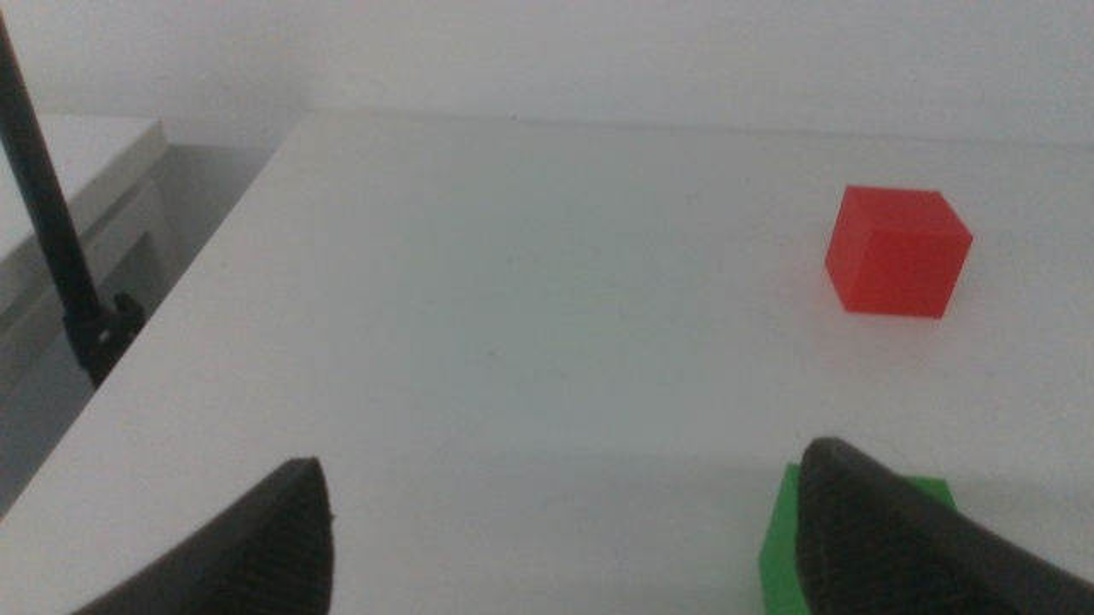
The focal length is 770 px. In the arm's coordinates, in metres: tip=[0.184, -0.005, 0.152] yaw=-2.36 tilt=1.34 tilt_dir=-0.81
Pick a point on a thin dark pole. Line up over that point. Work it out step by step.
Thin dark pole: pixel (50, 222)
Spot straight below the gripper: below the picture
Gap right in the picture ~ -0.268 m
Gap up in the picture ~ 0.300 m
Picture right, in the arm's axes = (cos(yaw), sin(yaw)) = (cos(-2.36), sin(-2.36)) = (-0.710, -0.704)
Picture up, in the arm's axes = (-sin(yaw), cos(yaw)) = (0.704, -0.710)
Move = gap right * picture right + gap up * picture up = -0.268 * (-0.710, -0.704) + 0.300 * (0.704, -0.710) = (0.401, -0.024) m
Target = tip + move = (0.184, -0.005) + (0.401, -0.024) = (0.585, -0.029) m
Distance to move = sqrt(0.401**2 + (-0.024)**2) = 0.402 m
Lined up to begin with (within 0.02 m)? 0.402 >= 0.02, so no
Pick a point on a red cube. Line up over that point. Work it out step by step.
Red cube: pixel (898, 251)
Spot straight below the gripper: below the picture
Gap right in the picture ~ 0.184 m
Gap up in the picture ~ 0.263 m
Picture right, in the arm's axes = (cos(yaw), sin(yaw)) = (cos(-2.36), sin(-2.36)) = (-0.710, -0.704)
Picture up, in the arm's axes = (-sin(yaw), cos(yaw)) = (0.704, -0.710)
Move = gap right * picture right + gap up * picture up = 0.184 * (-0.710, -0.704) + 0.263 * (0.704, -0.710) = (0.055, -0.316) m
Target = tip + move = (0.184, -0.005) + (0.055, -0.316) = (0.239, -0.321) m
Distance to move = sqrt(0.055**2 + (-0.316)**2) = 0.321 m
Lined up to begin with (within 0.02 m)? 0.321 >= 0.02, so no
